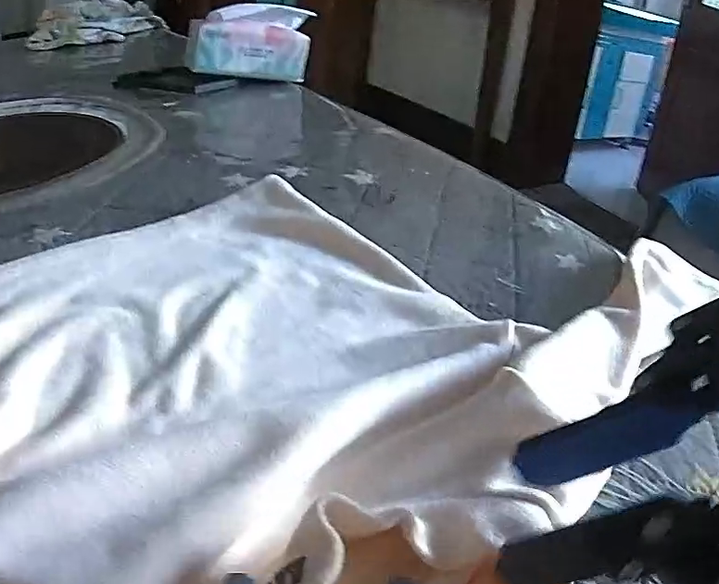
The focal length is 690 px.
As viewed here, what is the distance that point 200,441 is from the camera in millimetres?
229

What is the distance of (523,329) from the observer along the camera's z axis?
31.2 cm

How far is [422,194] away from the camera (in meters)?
0.497

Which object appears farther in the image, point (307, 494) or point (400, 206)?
point (400, 206)

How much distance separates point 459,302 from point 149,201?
0.703ft

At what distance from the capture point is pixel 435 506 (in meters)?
0.205

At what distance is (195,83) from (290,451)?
21.71 inches

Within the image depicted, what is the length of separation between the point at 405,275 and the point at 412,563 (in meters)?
0.208

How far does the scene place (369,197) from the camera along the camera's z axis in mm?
477

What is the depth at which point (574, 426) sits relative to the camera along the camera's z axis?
19.6 cm

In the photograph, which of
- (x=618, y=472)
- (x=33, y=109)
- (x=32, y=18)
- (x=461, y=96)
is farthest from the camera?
(x=32, y=18)

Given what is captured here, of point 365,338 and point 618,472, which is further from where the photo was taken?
point 365,338

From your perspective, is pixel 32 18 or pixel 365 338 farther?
pixel 32 18

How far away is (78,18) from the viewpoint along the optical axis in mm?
934

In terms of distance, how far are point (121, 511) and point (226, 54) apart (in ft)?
1.948

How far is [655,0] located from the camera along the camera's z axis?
3.385 meters

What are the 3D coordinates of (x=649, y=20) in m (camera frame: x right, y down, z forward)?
(1.284, -1.267, 2.736)

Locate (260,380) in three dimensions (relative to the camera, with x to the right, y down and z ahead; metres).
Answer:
(-0.041, 0.037, 0.282)

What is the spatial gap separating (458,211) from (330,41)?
152.3 centimetres

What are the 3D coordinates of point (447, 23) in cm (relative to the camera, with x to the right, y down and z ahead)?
(33.5, -103.2, 246.9)

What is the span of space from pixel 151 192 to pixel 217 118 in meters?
0.180

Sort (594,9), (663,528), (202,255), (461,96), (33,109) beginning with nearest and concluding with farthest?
(663,528) < (202,255) < (33,109) < (594,9) < (461,96)

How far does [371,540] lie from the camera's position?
175mm
